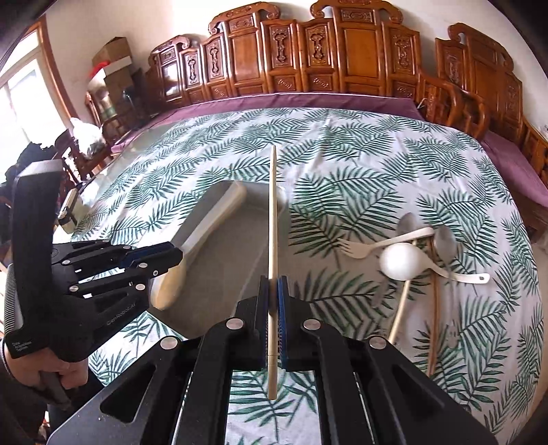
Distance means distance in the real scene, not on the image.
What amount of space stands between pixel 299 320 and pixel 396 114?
0.978 m

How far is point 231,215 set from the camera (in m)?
0.314

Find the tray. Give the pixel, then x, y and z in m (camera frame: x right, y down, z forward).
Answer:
(219, 274), at (-0.069, 0.055, 0.262)

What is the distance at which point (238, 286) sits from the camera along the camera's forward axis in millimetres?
246

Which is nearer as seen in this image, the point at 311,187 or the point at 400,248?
the point at 400,248

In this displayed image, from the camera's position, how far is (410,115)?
698mm

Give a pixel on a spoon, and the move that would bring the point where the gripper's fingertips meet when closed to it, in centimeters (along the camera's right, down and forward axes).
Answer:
(192, 246), offset (-10.9, -1.5, 14.1)

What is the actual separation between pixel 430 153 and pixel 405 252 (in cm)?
31.0

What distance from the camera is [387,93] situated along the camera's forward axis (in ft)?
2.788

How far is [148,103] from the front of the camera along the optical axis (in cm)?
139.4

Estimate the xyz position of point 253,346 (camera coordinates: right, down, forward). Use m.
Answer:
(-0.007, 0.044, 0.071)

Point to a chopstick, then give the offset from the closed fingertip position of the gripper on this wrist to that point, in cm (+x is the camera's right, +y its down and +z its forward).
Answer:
[273,212], offset (-0.1, -5.1, 3.2)

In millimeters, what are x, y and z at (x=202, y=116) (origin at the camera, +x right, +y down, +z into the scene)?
(-262, -427, 675)

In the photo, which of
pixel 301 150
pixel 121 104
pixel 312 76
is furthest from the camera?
pixel 121 104

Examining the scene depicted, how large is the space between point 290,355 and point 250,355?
15mm

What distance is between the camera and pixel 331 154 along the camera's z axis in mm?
383

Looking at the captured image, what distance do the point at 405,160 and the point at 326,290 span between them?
312mm

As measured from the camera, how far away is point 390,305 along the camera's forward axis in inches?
7.83

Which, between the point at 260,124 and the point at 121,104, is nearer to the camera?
the point at 260,124

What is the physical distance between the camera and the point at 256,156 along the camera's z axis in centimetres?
42.1
